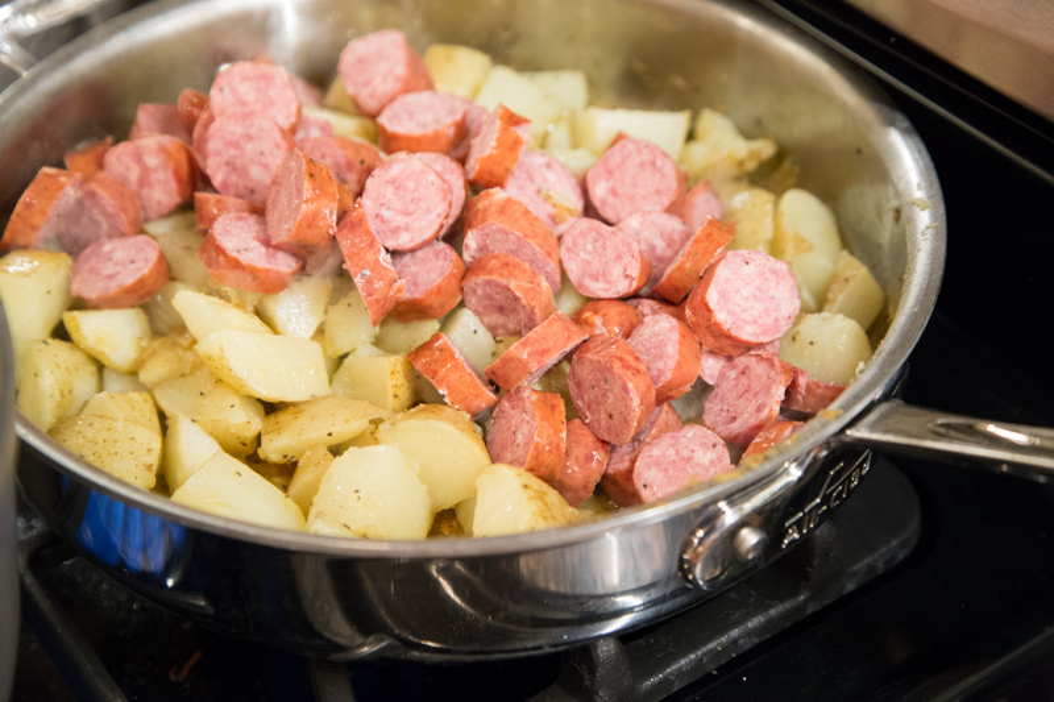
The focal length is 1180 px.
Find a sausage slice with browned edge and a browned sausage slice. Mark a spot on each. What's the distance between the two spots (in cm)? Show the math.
Sausage slice with browned edge: pixel (743, 302), depth ≈ 32.4 cm
Browned sausage slice: pixel (369, 265), depth ≈ 32.1 cm
Gap in the image plane ≈ 10.3 cm
Depth gap = 32.4 - 32.1 = 0.3 cm
Distance = sqrt(gap in the image plane^2 + depth gap^2) = sqrt(10.3^2 + 0.3^2) = 10.3 cm
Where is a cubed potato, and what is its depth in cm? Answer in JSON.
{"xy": [266, 365], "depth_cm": 31.3}
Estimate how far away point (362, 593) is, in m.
0.25
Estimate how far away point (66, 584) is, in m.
0.32
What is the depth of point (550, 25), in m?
0.42
